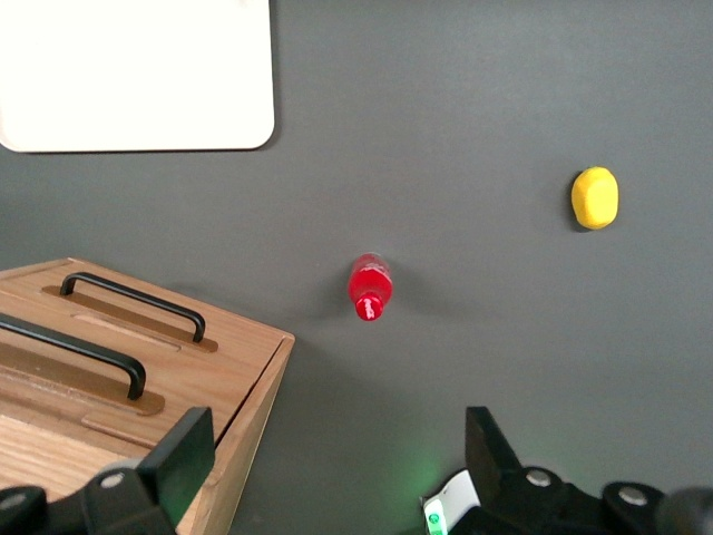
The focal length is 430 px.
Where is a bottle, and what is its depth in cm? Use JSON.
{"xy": [370, 289], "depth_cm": 45.9}
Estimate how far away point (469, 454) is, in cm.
13.2
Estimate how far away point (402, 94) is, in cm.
56.3
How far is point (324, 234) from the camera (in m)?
0.60
